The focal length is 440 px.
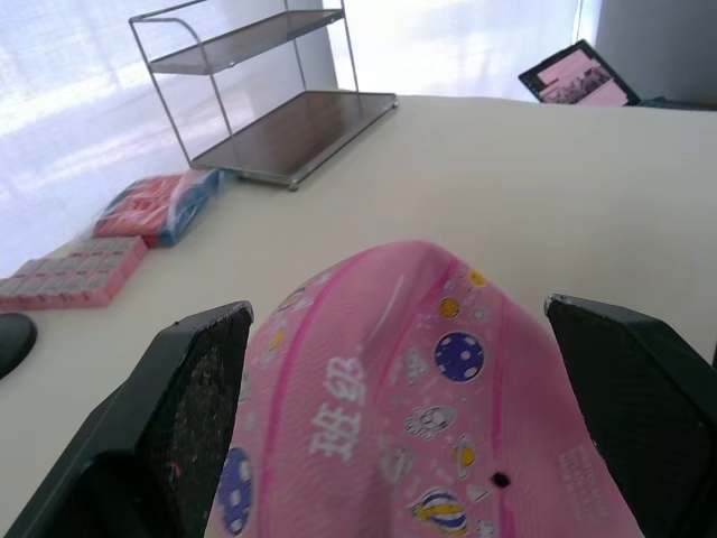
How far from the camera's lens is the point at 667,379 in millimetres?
65

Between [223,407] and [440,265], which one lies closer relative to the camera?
[223,407]

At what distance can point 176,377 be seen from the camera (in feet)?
0.21

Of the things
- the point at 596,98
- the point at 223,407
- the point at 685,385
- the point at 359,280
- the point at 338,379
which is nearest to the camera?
the point at 685,385

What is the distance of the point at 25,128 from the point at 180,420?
663 mm

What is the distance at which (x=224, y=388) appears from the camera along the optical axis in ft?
0.28

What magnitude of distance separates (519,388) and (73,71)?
672mm

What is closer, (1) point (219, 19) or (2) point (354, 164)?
(2) point (354, 164)

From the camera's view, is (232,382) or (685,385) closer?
(685,385)

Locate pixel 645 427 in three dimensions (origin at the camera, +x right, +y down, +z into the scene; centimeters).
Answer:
(4.5, 2.5, 6.9)

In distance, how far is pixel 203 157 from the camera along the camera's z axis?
0.62m

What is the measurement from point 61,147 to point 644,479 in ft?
2.35

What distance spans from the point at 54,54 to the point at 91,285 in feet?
1.15

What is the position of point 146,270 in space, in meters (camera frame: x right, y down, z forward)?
(-0.219, 0.005, 0.452)

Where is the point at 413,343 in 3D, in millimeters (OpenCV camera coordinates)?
(24, 34, 198)

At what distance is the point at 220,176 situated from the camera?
589mm

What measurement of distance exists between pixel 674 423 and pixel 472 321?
150 millimetres

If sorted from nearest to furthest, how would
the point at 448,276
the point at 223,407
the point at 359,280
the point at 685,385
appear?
the point at 685,385 < the point at 223,407 < the point at 359,280 < the point at 448,276

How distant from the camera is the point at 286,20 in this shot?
2.133ft

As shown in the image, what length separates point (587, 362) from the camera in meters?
0.09

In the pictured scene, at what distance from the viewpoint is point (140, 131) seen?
677mm

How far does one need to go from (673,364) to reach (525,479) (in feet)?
0.43

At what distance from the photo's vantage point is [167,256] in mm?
467
